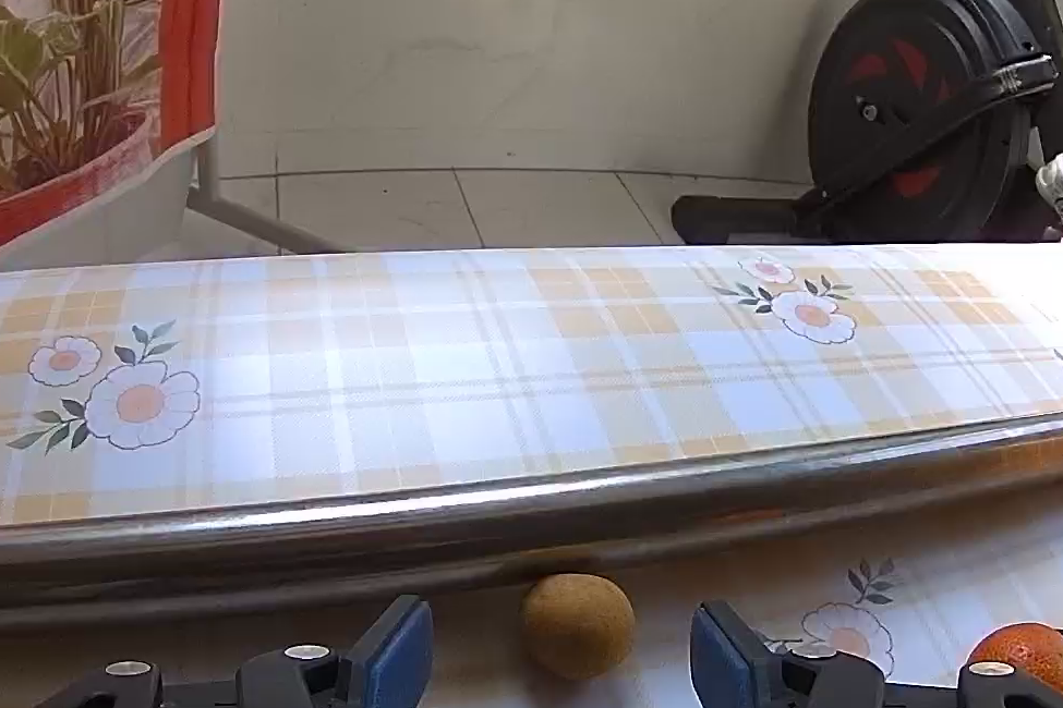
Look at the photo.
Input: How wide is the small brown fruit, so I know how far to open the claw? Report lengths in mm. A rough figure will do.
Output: 27
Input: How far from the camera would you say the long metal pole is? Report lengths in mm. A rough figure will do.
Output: 195
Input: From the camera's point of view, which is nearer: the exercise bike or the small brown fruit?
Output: small brown fruit
